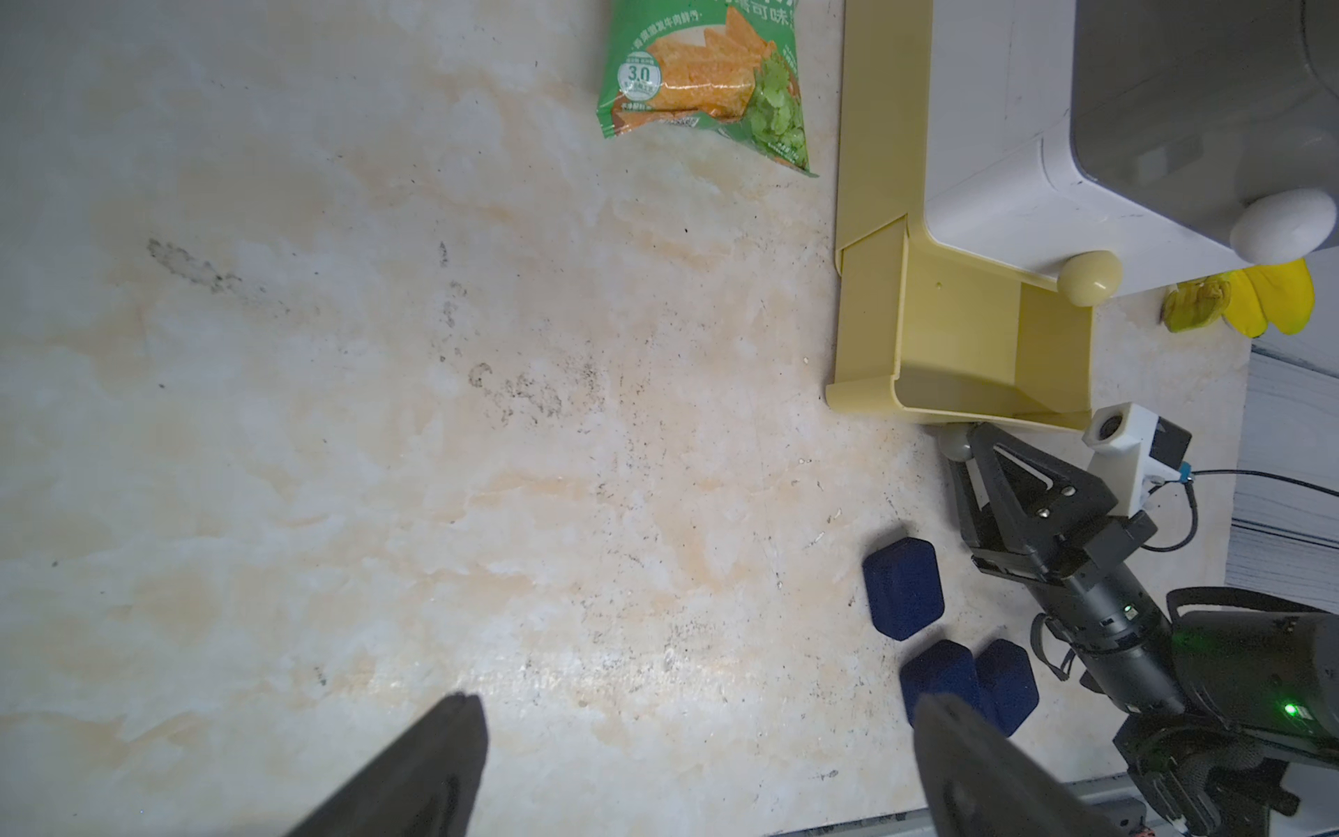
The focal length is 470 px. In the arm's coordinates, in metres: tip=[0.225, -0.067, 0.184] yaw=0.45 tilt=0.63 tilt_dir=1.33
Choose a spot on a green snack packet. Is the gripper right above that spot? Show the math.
Green snack packet: pixel (699, 68)
Where the gripper would land: (549, 543)
Gap right in the image ~ 0.064 m
Gap up in the image ~ 0.221 m
Image right, in the arm's axes = (cos(yaw), sin(yaw)) = (cos(0.45), sin(0.45)) = (0.900, 0.435)
Image up, in the arm's axes = (-sin(yaw), cos(yaw)) = (-0.435, 0.900)
Move = gap right * image right + gap up * image up = 0.064 * (0.900, 0.435) + 0.221 * (-0.435, 0.900) = (-0.039, 0.227) m
Goal = tip + move = (0.225, -0.067) + (-0.039, 0.227) = (0.186, 0.160) m
Distance to move = sqrt((-0.039)**2 + 0.227**2) = 0.230 m
Lined up (within 0.02 m)? 0.230 >= 0.02, so no
